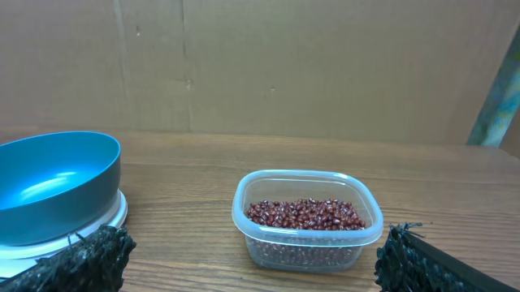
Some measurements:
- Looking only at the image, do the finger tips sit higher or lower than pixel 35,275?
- higher
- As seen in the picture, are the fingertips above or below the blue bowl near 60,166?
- below
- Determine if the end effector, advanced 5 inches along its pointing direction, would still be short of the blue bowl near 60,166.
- yes
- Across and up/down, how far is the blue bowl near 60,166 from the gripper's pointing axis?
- left 0.279 metres, down 0.109 metres
